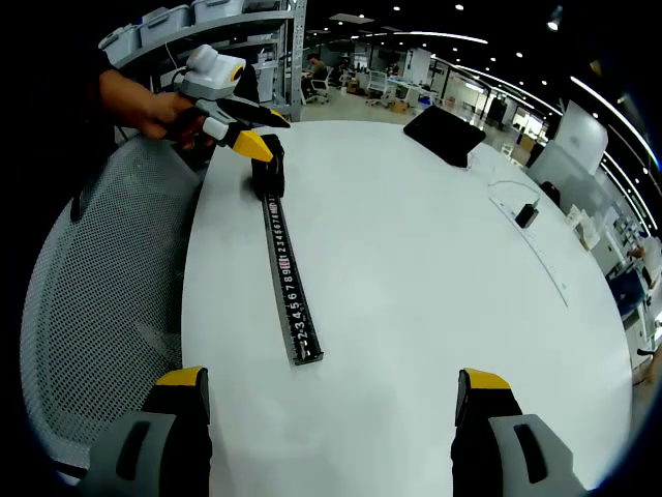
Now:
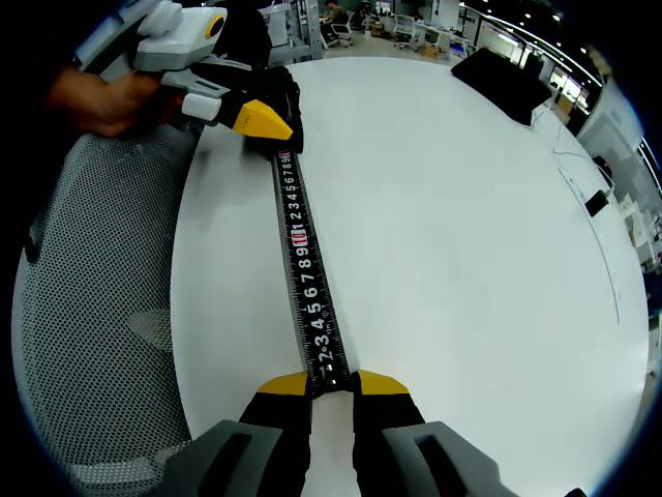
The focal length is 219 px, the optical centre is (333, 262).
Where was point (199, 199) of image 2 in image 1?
[209, 220]
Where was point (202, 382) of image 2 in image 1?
[203, 339]
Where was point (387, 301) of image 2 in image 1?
[338, 281]
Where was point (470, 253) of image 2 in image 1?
[397, 254]
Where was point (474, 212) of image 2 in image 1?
[402, 230]
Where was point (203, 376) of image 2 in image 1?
[205, 334]
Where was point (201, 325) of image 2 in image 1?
[208, 298]
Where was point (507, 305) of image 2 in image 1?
[430, 286]
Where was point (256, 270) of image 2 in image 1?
[252, 263]
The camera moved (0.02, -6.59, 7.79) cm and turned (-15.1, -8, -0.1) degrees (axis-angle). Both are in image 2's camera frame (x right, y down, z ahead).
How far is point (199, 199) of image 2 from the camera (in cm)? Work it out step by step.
Same point in image 1: (209, 220)
Lens distortion: too large to triangulate
Estimated depth ≈ 18.7 cm
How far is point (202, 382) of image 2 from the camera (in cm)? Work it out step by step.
Same point in image 1: (203, 339)
Lens distortion: too large to triangulate
Estimated depth ≈ 12.3 cm
